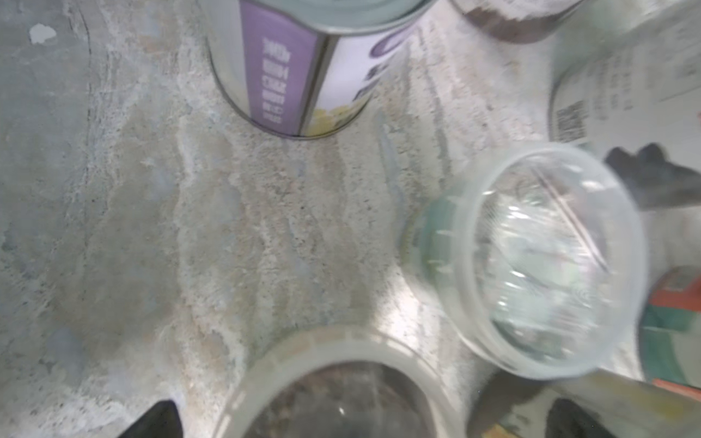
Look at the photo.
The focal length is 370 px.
Quick one: depth of the tin-lidded can located at (316,2)?
Answer: In camera coordinates, the tin-lidded can located at (316,2) has a depth of 8.0 centimeters.
What's the camera's distance to the surface at (226,175)?
Answer: Relative to the camera, the surface at (226,175) sits at a depth of 15.1 centimeters.
How far from the camera would you say the surface at (54,398) is?
Answer: From where the picture was taken, the surface at (54,398) is about 13.4 centimeters away.
I need to know if the surface at (244,123) is closer than 8.3 centimeters to the camera.
Answer: no
Is the surface at (199,208) nearer than 6 centimeters to the camera or not?
Answer: no
Looking at this photo, what's the depth of the surface at (201,175)?
Answer: The surface at (201,175) lies at roughly 14.8 centimeters from the camera.
Guess how far the surface at (572,125) is from the lens.
Answer: The camera depth at the surface at (572,125) is 16.6 centimeters.
